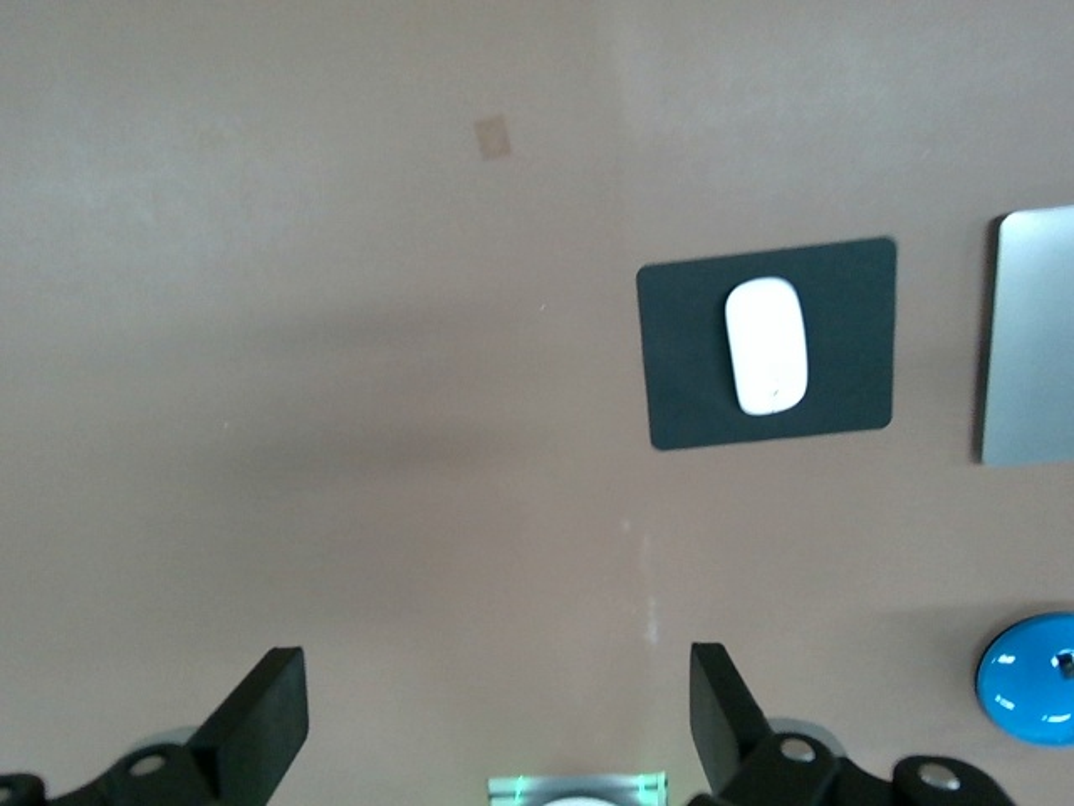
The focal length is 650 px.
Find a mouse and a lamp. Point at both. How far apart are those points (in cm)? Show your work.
Mouse: at (767, 345), depth ≈ 53.5 cm
Lamp: at (1027, 677), depth ≈ 62.0 cm
Difference across the image ≈ 41.9 cm
Depth difference = 62.0 − 53.5 = 8.5 cm
Total distance = √(difference across the image² + depth difference²) = √(41.9² + 8.5²) = 42.8 cm
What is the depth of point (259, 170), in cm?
52.1
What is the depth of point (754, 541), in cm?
60.3
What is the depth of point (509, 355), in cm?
55.8
